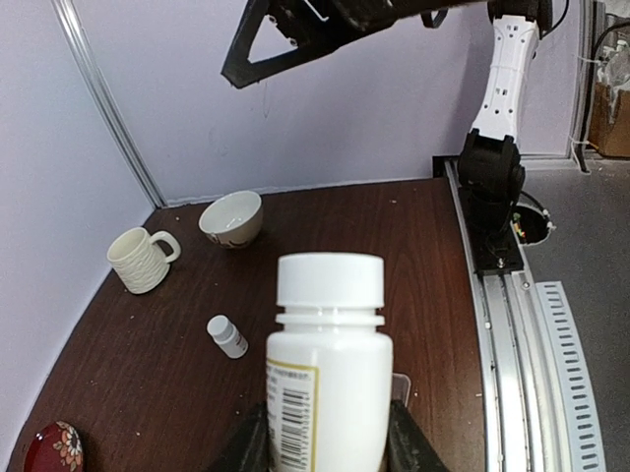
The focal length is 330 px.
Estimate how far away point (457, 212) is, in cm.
51.1
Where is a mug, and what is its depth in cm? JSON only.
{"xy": [139, 261], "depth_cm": 51.3}
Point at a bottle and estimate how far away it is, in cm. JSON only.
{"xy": [329, 361], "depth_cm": 6.9}
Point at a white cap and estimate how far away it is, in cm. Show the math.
Location: (313, 279)
Edge pixels: (278, 280), (383, 280)
Size in pixels = 383 - 278 = 105 px
True size ≈ 2.6 cm
Distance from the camera = focal length * true size / size in pixels = 330 * 2.6 / 105 = 8.2 cm
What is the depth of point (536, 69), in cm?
46.1
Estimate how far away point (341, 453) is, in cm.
6.5
